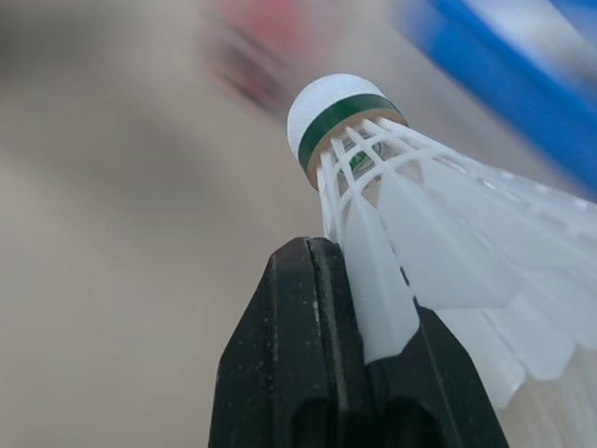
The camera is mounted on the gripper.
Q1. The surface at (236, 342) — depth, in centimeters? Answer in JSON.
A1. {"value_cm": 7}

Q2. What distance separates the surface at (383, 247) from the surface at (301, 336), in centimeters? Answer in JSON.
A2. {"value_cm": 2}

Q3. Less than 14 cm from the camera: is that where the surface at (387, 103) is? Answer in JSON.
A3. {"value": true}

